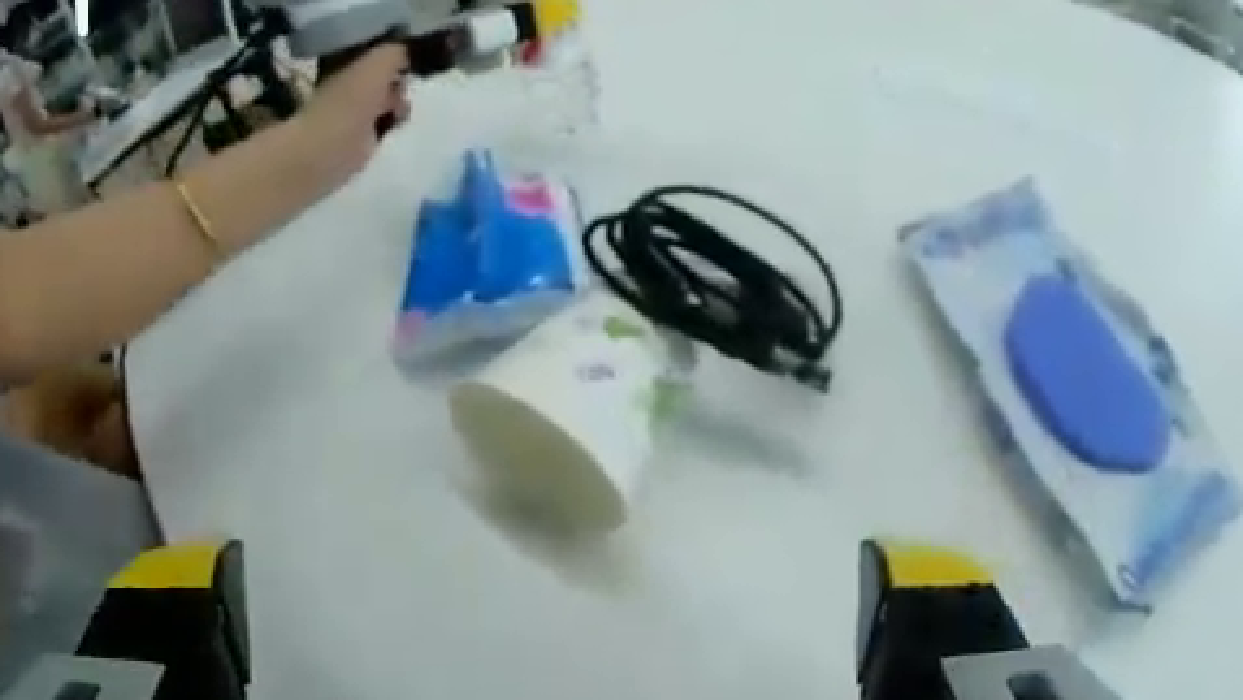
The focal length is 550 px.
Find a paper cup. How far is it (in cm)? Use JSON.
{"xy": [555, 420], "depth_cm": 15.2}
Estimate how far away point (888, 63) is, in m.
0.386
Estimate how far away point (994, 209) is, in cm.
20.9
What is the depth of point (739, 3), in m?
0.575
